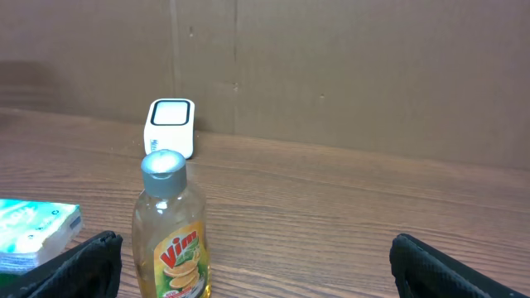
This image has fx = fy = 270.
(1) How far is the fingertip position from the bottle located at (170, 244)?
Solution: about 13.6 cm
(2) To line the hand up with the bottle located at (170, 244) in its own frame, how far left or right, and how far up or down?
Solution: 7.1 cm to the left, then 8.1 cm down
